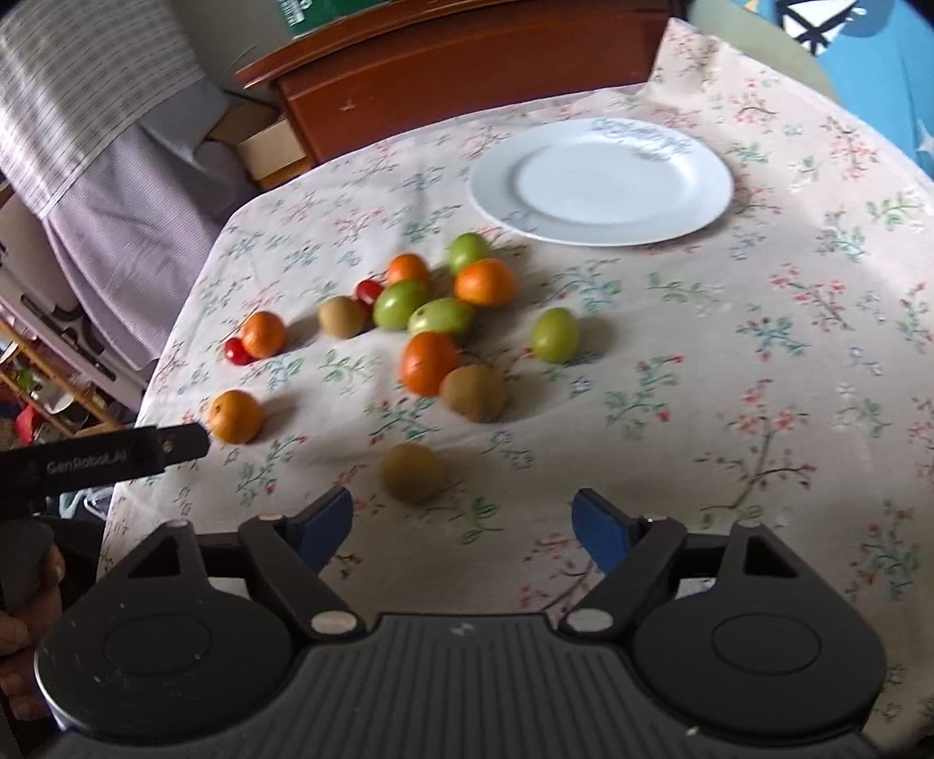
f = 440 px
The physical width of the brown kiwi comes out to 3 centimetres.
As far as I can tell, the white plate is 29 centimetres from the camera.
In the real scene, the brown kiwi located at (x=414, y=473) and the white plate located at (x=602, y=181) are separated by 26 centimetres, point to point.
